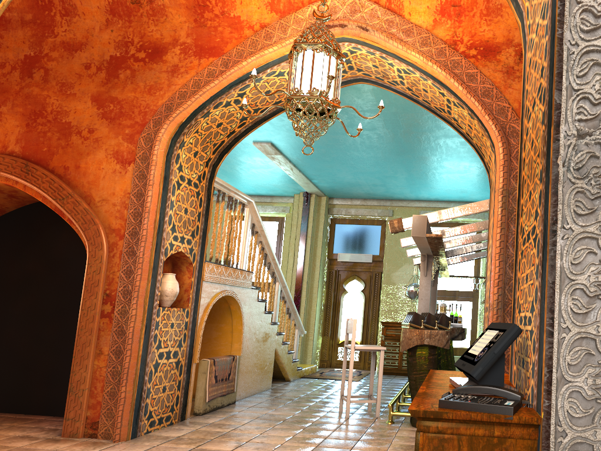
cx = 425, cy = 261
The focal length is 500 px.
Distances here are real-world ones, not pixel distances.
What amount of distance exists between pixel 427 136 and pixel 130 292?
5115mm

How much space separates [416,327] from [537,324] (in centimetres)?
447

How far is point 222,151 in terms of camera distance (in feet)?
21.0

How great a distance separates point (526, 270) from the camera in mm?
2337

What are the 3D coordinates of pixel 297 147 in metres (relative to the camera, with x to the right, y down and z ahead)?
(-2.35, -2.13, 9.36)

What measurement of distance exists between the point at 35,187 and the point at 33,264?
4.33 feet

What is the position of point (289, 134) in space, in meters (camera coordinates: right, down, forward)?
(-2.34, -2.20, 8.71)

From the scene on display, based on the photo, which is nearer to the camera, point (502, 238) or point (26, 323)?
point (502, 238)

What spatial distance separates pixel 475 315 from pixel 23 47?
9.96 meters

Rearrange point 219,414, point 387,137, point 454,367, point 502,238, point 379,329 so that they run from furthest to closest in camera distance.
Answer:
point 379,329 → point 454,367 → point 387,137 → point 219,414 → point 502,238

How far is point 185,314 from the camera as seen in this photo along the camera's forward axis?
19.7ft

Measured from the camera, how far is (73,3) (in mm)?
5529

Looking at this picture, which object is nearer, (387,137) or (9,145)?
(9,145)

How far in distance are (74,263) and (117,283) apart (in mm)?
1445

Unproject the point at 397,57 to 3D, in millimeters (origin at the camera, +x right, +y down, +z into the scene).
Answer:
(-299, -2218, 5436)

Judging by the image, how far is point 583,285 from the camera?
1.65m

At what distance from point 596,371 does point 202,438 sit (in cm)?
489

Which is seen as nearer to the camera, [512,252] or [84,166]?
[512,252]

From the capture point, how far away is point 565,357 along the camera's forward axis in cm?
163

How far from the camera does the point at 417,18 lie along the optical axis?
17.3 feet

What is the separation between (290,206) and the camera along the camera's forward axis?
13.3 meters

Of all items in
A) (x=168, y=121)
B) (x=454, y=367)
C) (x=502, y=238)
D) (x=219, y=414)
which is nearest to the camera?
(x=502, y=238)

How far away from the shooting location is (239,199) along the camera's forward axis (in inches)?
293
